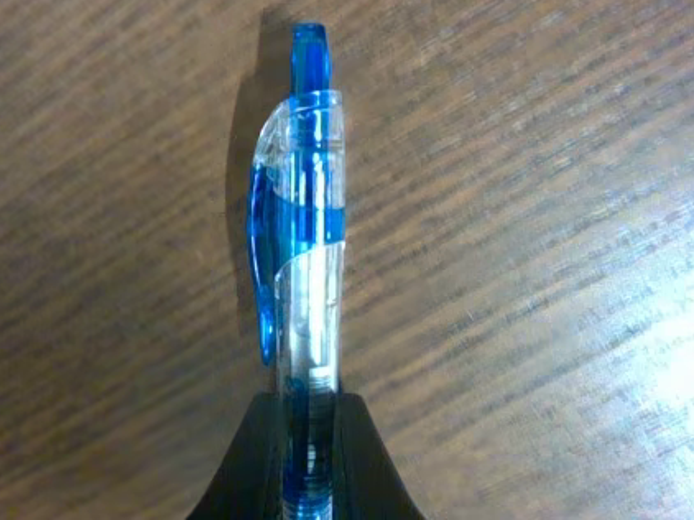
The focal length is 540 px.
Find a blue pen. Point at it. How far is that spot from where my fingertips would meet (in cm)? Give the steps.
Where the fingertips would meet: pixel (309, 418), depth ≈ 9.5 cm
Blue pen: pixel (295, 218), depth ≈ 8.5 cm
Forward = object depth - fingertip depth = 8.5 - 9.5 = -1.0 cm
Right of the fingertips ≈ -0.2 cm
Down from the fingertips ≈ -3.5 cm
Straight-line distance = sqrt(forward^2 + right^2 + down^2) = sqrt((-1.0)^2 + (-0.2)^2 + (-3.5)^2) = 3.6 cm
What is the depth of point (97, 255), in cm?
9.5
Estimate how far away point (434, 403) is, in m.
0.097
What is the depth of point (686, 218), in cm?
8.9
